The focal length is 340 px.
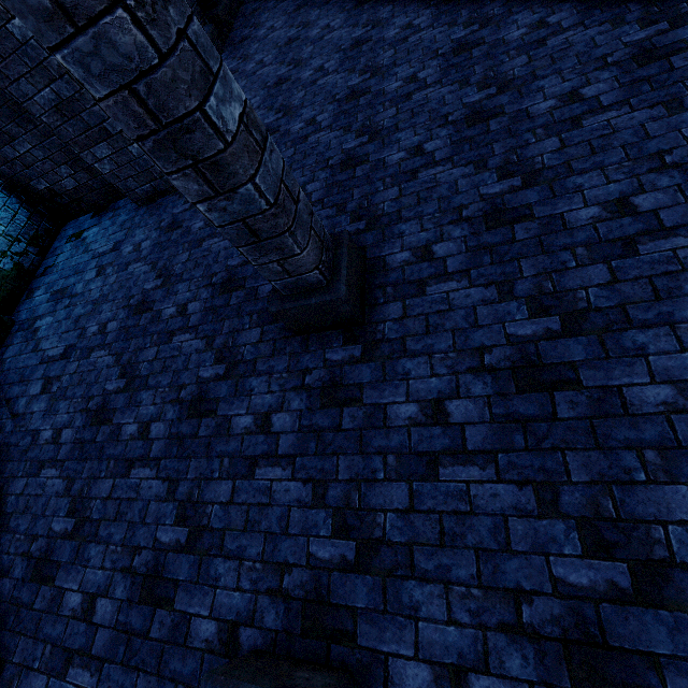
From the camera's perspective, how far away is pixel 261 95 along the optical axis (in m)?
6.26

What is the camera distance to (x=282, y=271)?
263cm

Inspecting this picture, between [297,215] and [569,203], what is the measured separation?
2.24 m

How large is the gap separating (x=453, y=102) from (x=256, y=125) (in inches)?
121

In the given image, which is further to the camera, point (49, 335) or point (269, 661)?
point (49, 335)

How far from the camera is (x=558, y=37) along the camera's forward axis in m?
3.78

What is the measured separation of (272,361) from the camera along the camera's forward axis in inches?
131

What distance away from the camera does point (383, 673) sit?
1.97 metres

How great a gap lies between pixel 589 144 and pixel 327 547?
393 centimetres

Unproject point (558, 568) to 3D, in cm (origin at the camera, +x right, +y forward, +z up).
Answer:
(117, 187, -122)

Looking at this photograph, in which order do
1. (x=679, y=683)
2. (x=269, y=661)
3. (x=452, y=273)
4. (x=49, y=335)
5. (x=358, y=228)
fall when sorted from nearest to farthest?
(x=679, y=683) → (x=269, y=661) → (x=452, y=273) → (x=358, y=228) → (x=49, y=335)

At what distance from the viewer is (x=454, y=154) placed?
142 inches

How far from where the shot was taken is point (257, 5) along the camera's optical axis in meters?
8.90

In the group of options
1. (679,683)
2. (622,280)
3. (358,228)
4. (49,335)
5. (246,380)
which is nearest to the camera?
(679,683)

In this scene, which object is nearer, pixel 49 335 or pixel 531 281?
pixel 531 281

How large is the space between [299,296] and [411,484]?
1.67m

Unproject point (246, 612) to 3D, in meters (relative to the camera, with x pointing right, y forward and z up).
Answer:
(-0.68, 2.41, -1.88)

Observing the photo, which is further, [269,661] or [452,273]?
[452,273]

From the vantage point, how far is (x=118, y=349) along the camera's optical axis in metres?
4.46

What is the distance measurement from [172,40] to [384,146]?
3.12 meters

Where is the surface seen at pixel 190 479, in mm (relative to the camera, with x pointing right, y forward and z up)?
(-1379, 3096, -1224)

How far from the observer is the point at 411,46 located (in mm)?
4934

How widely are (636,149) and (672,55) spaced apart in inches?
46.3
